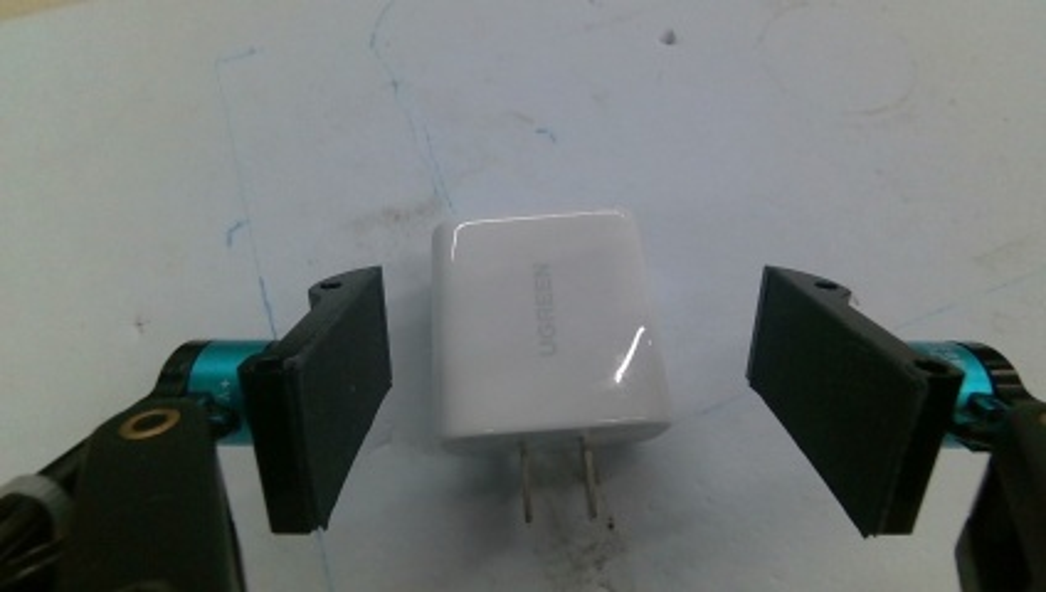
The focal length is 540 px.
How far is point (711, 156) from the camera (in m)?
0.16
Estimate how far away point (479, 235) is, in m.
0.12
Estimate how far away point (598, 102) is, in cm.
16.6
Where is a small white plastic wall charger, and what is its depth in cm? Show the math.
Location: (546, 353)
Edge pixels: (434, 376), (658, 359)
Span in pixels = √((658 - 434)² + (376 - 359)²) = 225 px
True span ≈ 4.4 cm
Depth = focal length · true span / span in pixels = 540 · 4.4 / 225 = 10.6 cm
